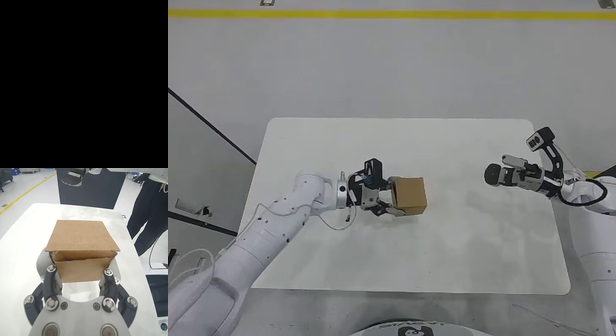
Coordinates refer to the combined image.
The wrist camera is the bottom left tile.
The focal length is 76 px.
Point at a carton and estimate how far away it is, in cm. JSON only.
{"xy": [79, 238], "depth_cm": 10.1}
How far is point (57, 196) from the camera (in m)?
2.072
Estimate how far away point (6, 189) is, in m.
2.309
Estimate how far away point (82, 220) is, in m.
0.420
